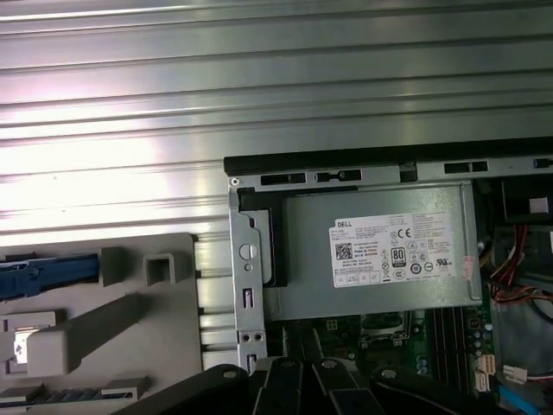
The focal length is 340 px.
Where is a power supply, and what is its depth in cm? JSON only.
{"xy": [380, 258], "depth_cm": 21.4}
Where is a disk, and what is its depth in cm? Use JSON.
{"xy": [43, 277], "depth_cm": 25.1}
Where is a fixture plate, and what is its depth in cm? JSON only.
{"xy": [130, 328], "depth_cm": 36.3}
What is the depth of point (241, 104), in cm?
38.0
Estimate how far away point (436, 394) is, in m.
0.095
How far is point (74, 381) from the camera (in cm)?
35.7
